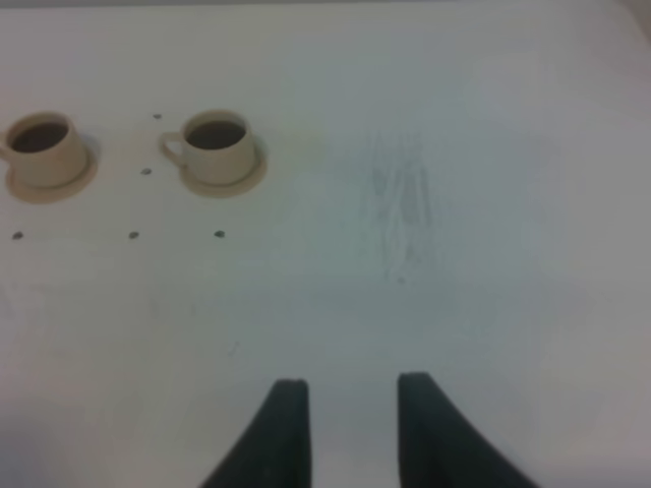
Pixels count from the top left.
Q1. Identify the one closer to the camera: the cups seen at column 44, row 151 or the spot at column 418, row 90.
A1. cups seen at column 44, row 151

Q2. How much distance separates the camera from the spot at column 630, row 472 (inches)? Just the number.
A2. 3.8

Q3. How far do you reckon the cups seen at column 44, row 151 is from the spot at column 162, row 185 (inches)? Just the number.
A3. 3.6

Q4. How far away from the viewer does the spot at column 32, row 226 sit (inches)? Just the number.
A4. 19.2

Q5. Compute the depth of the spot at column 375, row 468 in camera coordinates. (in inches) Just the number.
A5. 13.8

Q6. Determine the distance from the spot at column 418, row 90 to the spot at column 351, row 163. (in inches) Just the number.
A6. 4.7

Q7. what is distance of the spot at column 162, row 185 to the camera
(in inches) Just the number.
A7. 20.2

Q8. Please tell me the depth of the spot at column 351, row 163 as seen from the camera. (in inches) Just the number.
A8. 20.6

